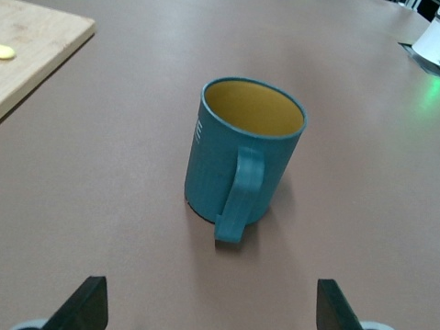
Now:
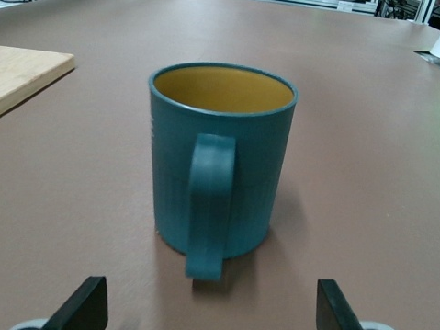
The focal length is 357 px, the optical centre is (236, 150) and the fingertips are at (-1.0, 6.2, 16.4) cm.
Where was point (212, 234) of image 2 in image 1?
[241, 213]
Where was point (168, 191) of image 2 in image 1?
[205, 179]
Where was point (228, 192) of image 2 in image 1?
[257, 191]
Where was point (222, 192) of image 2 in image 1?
[254, 191]
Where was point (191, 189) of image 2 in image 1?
[234, 188]
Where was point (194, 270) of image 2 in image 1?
[223, 236]
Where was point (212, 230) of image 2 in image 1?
[241, 210]
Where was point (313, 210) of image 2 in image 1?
[300, 193]
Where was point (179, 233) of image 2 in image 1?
[208, 207]
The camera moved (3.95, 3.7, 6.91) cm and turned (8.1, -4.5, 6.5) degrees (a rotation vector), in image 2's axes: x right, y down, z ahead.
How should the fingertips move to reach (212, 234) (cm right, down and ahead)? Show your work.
Match in image 1: (241, 213)
Lens distortion: small
With the camera's turn undone = (241, 213) rotated by (-8.1, 4.5, -6.5) degrees = (280, 264)
Parallax in x = 280 - 212 = 68 px
Pixels from centre = 280 - 236 = 44 px
Depth = (focal length * move right - pixels from centre * move ahead) / parallax = (357 * 3.95 - 44 * 6.91) / 68 = (1410.15 - 304.04) / 68 = 1106.11 / 68 = 16.3 cm
Right of the camera = (x - centre x) * depth / focal length = (212 - 236) * 16.3 / 357 = -1.1 cm
Down from the camera = (y - centre y) * depth / focal length = (234 - 150) * 16.3 / 357 = 3.8 cm
Offset = (right, down, depth) - fingertips = (-1.1, 3.8, 16.3) - (-1.0, 6.2, 16.4) = (-0.1, -2.4, -0.1) cm
If I closed now, would that point be between the fingertips? no
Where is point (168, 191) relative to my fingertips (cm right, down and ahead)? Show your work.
Match in image 1: (205, 179)
Lens distortion: small
With the camera's turn undone = (205, 179) rotated by (-8.1, 4.5, -6.5) degrees = (239, 232)
Parallax in x = 239 - 168 = 71 px
Pixels from centre = 239 - 236 = 3 px
Depth = (focal length * move right - pixels from centre * move ahead) / parallax = (357 * 3.95 - 3 * 6.91) / 71 = (1410.15 - 20.73) / 71 = 1389.42 / 71 = 19.6 cm
Right of the camera = (x - centre x) * depth / focal length = (168 - 236) * 19.6 / 357 = -3.7 cm
Down from the camera = (y - centre y) * depth / focal length = (191 - 150) * 19.6 / 357 = 2.3 cm
Offset = (right, down, depth) - fingertips = (-3.7, 2.3, 19.6) - (-1.0, 6.2, 16.4) = (-2.7, -3.9, 3.2) cm
If I closed now, would that point be between the fingertips? no
